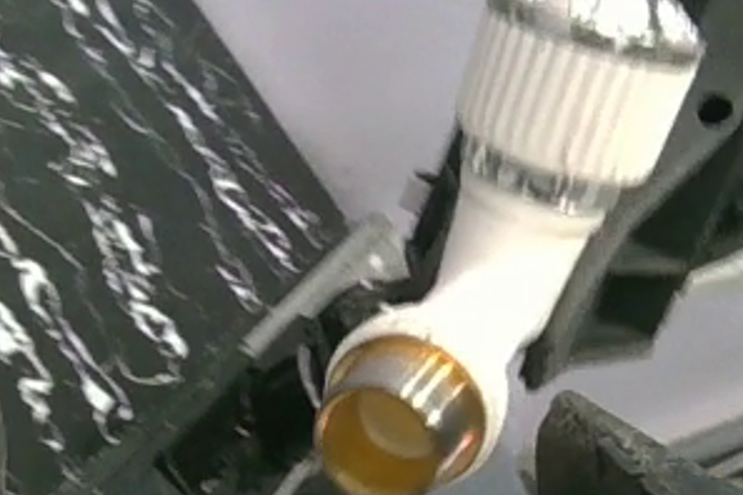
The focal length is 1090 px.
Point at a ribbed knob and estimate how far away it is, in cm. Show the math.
Location: (586, 56)
Endpoints: (473, 52), (675, 119)
Size in pixels = √((675 − 473)² + (119 − 52)²) = 213 px
Real size ≈ 3.7 cm
Depth = focal length × real size ÷ size in pixels = 1090 × 3.7 ÷ 213 = 18.9 cm
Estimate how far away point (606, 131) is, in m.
0.184
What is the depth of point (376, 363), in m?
0.155
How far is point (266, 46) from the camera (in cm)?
88.8
